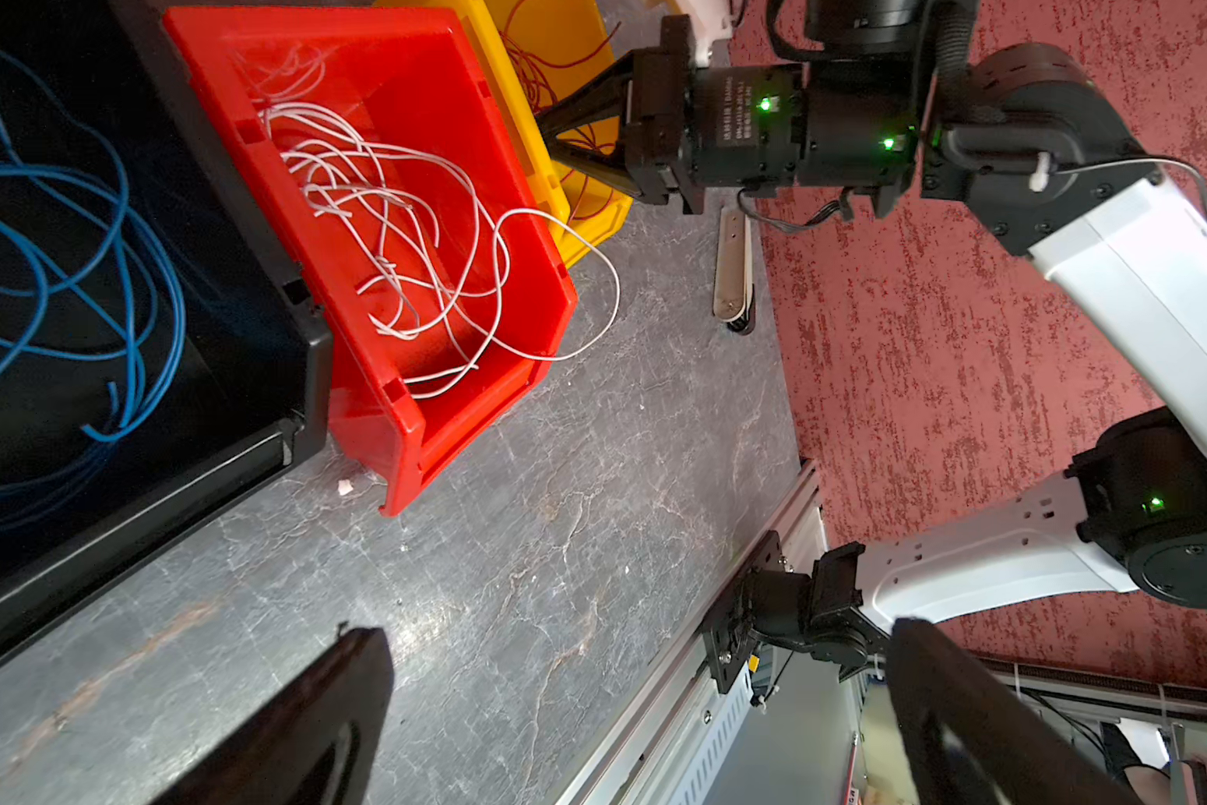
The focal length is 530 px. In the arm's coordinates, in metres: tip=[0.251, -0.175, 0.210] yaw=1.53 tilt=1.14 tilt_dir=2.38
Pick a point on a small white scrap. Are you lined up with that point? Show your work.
Small white scrap: pixel (346, 488)
Where the gripper would land, going straight down: (217, 576)
Gap right in the picture ≈ 0.045 m
Gap up in the picture ≈ 0.033 m
Picture right, in the arm's axes = (cos(yaw), sin(yaw)) = (cos(1.53), sin(1.53)) = (0.041, 0.999)
Picture up, in the arm's axes = (-sin(yaw), cos(yaw)) = (-0.999, 0.041)
Move = gap right × picture right + gap up × picture up = 0.045 × (0.041, 0.999) + 0.033 × (-0.999, 0.041) = (-0.031, 0.046) m
Target = tip + move = (0.251, -0.175) + (-0.031, 0.046) = (0.220, -0.129) m
Distance to move = √((-0.031)² + 0.046²) = 0.055 m
Lined up (within 0.02 m)? 0.055 ≥ 0.02, so no
